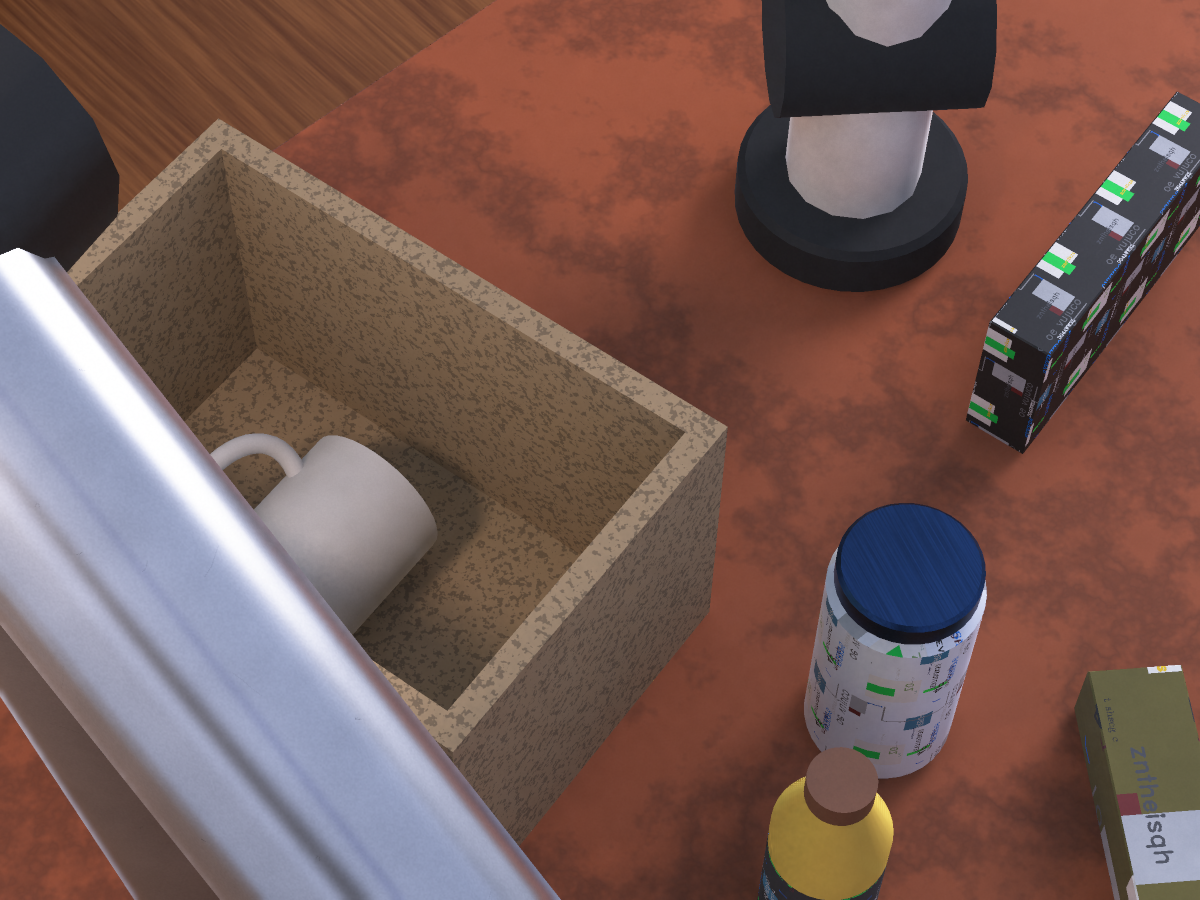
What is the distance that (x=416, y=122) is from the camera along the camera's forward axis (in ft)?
4.742

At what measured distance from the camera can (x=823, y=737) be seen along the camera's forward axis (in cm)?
121.4

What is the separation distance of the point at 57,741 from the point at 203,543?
0.572 ft

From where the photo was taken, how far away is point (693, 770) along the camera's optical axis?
122.7 cm

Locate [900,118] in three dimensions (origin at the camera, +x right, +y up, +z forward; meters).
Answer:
(0.155, 0.171, 1.303)

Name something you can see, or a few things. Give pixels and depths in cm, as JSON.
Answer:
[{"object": "box", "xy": [1090, 280], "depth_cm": 127.7}]

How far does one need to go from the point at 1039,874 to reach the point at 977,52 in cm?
40.2

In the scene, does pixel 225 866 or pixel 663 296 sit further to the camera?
pixel 663 296

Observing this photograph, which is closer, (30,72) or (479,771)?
(30,72)

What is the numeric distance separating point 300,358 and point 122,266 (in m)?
0.156

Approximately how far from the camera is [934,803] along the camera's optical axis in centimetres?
121.9

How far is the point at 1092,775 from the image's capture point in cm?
121.9

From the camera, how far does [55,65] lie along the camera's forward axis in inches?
91.08

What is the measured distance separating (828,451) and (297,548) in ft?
0.973

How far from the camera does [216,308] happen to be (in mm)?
1294

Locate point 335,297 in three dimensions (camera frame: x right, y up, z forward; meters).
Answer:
(-0.131, 0.076, 1.252)

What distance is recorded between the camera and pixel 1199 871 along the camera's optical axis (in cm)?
115.8

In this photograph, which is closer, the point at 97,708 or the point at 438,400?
the point at 97,708
